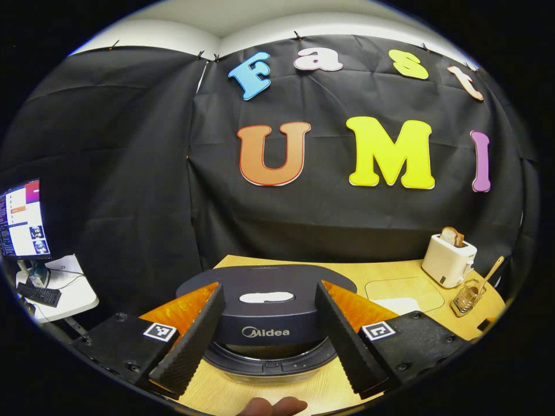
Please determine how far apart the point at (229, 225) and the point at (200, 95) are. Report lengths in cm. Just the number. 81.8
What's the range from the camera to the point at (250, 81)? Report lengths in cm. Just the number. 69.3
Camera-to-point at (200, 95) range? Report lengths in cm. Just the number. 76.0
